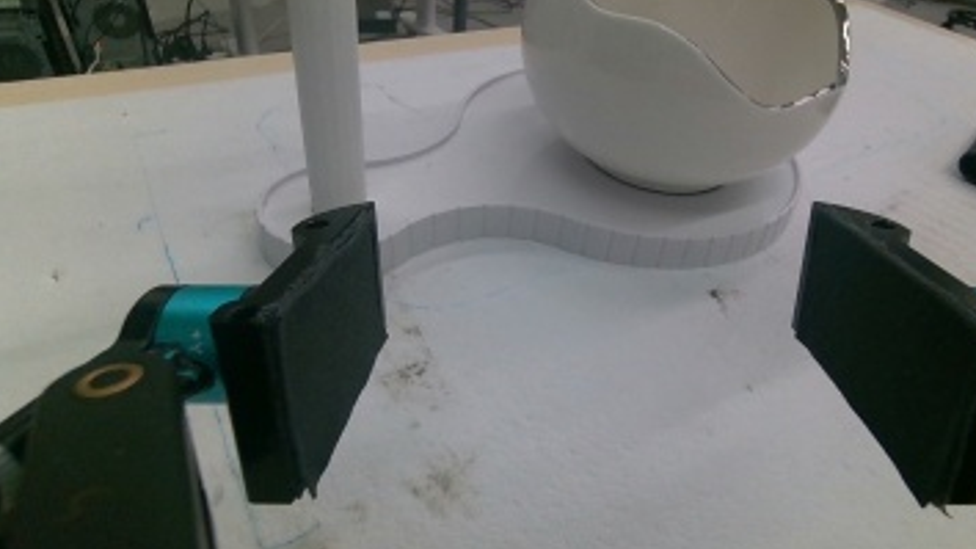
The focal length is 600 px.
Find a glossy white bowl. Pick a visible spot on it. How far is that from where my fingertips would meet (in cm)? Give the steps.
Where the fingertips would meet: pixel (588, 274), depth ≈ 11.4 cm
Glossy white bowl: pixel (685, 48), depth ≈ 19.3 cm
Forward = object depth − fingertip depth = 19.3 − 11.4 = 7.9 cm
Right of the fingertips ≈ 3.8 cm
Down from the fingertips ≈ -6.8 cm
Total distance = √(forward² + right² + down²) = √(7.9² + 3.8² + (-6.8)²) = 11.1 cm
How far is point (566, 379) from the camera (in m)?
0.190
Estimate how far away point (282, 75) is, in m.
0.334
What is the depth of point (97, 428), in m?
0.055
